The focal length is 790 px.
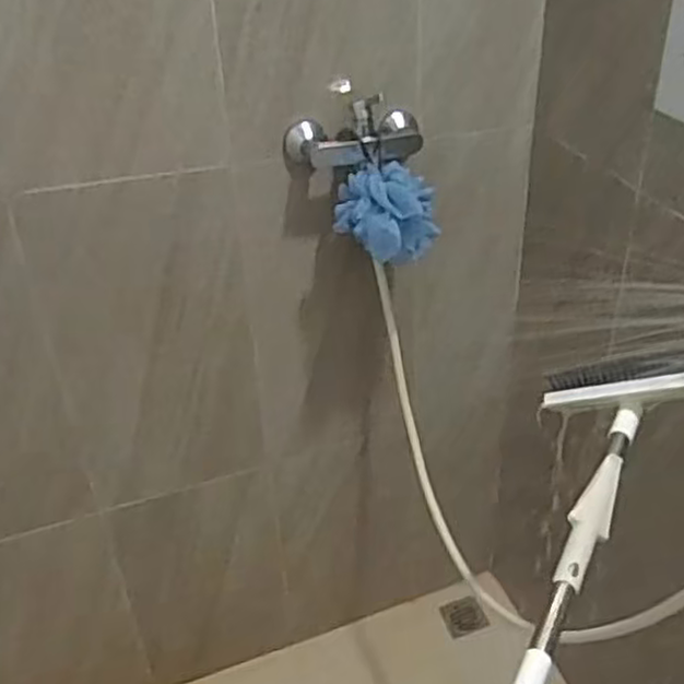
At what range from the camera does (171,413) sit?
1.347 meters

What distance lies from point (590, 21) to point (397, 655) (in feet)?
4.343

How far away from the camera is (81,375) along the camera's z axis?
4.135ft

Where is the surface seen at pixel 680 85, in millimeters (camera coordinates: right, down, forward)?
(431, -325, 946)

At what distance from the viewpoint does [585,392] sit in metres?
0.916

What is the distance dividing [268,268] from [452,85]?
0.406 meters

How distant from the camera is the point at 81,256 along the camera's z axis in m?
1.164

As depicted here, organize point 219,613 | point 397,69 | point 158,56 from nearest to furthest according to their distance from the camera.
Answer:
point 158,56 → point 397,69 → point 219,613

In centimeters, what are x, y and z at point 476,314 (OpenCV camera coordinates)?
(26.0, -5.2, 145.7)

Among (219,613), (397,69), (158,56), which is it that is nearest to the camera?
(158,56)

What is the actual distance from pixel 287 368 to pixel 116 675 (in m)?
0.713

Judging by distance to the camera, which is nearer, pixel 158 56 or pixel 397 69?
pixel 158 56

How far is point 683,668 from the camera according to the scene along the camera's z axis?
3.942ft

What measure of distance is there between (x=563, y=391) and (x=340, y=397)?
1.984ft

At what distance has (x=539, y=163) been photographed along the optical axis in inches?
50.05

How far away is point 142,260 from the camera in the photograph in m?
1.192

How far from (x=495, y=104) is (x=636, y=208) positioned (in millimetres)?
315

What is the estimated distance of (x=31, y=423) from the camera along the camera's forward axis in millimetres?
1282

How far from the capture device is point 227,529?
5.025 ft

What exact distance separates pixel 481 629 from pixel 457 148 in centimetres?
105.2

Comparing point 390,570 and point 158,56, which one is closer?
point 158,56

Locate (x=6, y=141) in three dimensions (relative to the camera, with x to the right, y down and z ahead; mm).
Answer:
(-404, -248, 1050)
